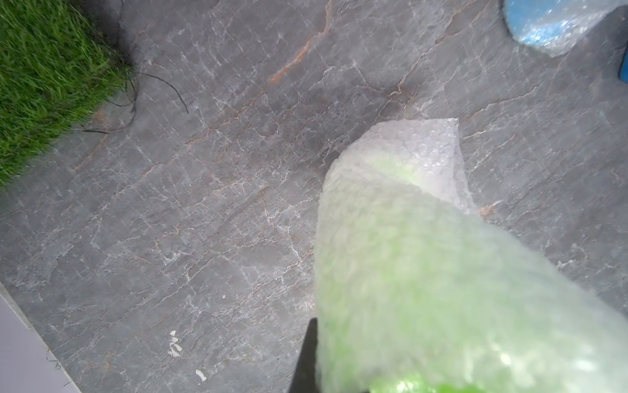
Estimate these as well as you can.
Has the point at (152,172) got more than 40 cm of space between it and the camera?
nope
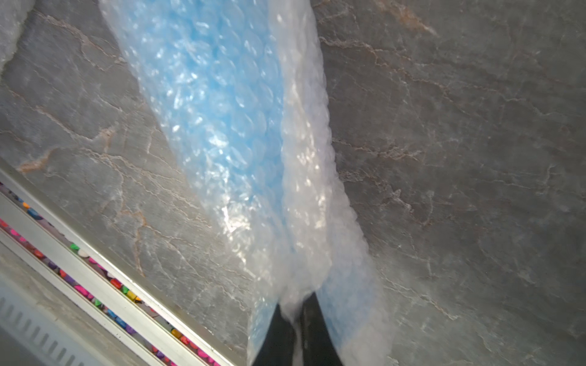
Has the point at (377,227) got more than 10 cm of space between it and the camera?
yep
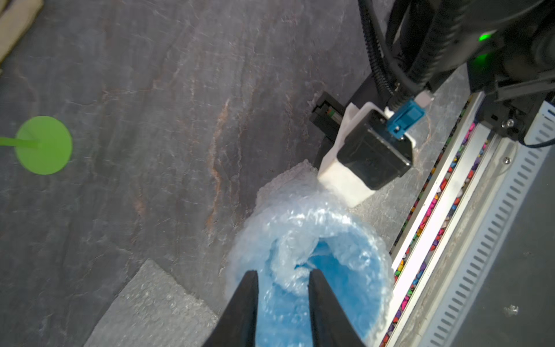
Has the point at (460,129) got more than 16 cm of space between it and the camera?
yep
